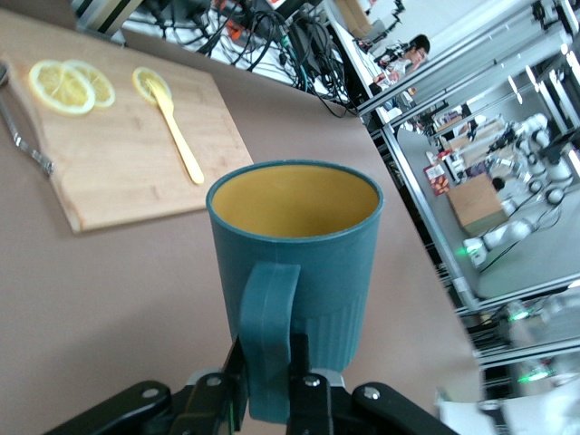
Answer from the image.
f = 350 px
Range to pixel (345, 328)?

155 millimeters

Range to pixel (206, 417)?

91 millimeters

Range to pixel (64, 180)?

330 millimeters

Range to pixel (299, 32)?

1092 millimeters

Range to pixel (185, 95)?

534 millimeters

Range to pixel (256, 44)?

846 millimeters

